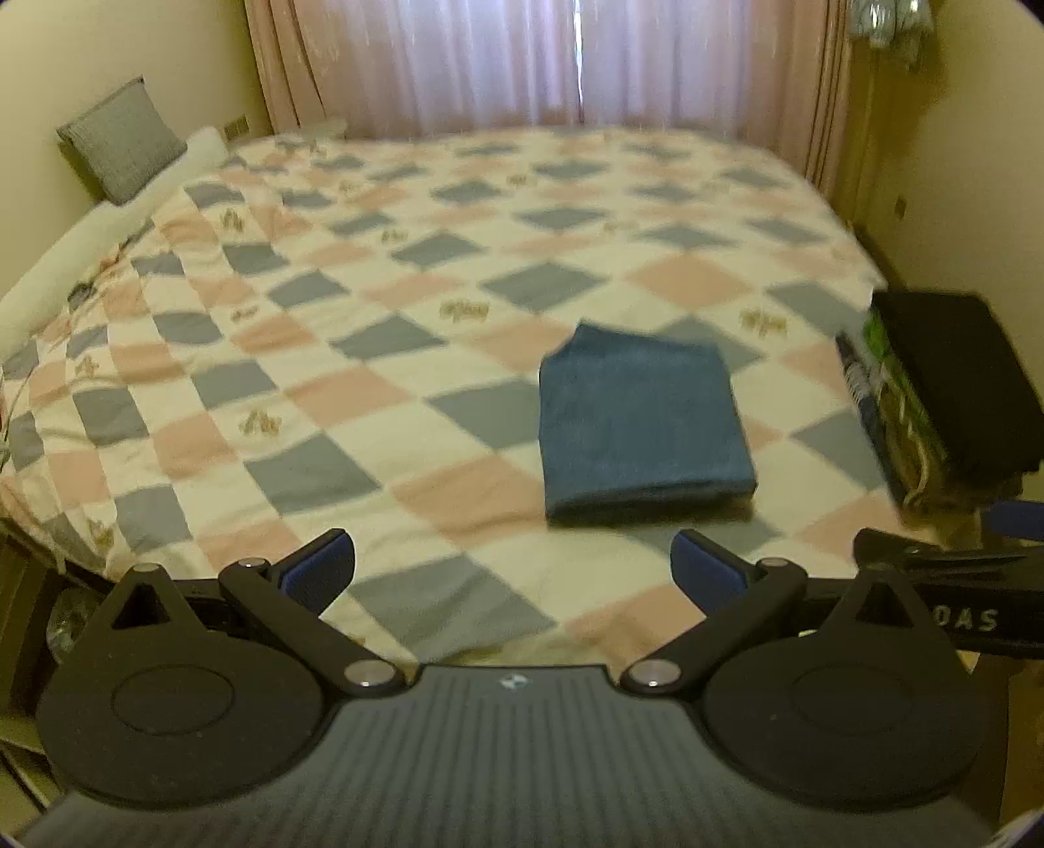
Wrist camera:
Width across the blue denim garment, please. Round it.
10 inches
Need the closer of the grey cushion and the blue denim garment to the camera.
The blue denim garment
